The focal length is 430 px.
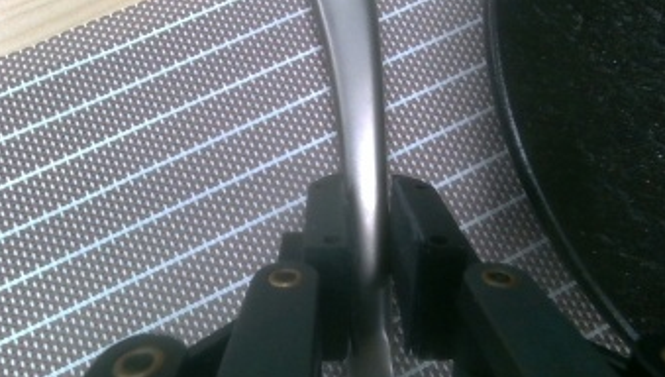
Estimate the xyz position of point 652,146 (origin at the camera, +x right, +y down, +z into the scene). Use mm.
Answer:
(79, -10, 105)

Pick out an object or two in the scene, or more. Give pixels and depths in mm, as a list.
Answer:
- striped brown-and-white woven placemat (106, 175): 113 mm
- slim brushed-metal utensil handle (356, 97): 102 mm
- round black textured plate (638, 97): 108 mm

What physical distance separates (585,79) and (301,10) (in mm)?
78

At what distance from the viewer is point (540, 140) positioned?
9.4 centimetres

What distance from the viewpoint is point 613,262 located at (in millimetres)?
90

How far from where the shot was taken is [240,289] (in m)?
0.107

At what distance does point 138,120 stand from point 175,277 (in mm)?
44

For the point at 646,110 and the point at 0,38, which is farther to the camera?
the point at 0,38

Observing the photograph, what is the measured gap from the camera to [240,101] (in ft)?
0.388

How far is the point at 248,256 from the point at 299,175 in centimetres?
2.5

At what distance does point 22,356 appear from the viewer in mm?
103

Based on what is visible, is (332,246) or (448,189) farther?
(448,189)

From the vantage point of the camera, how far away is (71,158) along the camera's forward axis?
113 mm

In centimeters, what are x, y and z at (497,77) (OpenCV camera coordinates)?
(3.7, -2.5, 9.6)

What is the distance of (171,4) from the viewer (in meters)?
0.124

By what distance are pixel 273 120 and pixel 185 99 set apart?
0.084 feet

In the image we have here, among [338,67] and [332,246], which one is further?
[338,67]

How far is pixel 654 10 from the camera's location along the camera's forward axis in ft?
0.377
